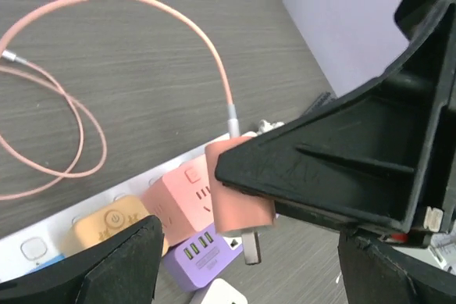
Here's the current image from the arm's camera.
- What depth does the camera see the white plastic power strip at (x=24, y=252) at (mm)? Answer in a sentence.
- The distance from the camera to the white plastic power strip at (x=24, y=252) is 258 mm.
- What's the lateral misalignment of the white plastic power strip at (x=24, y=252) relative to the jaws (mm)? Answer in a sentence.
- Compared with the fingertips, the white plastic power strip at (x=24, y=252) sits off to the side by 177 mm left.
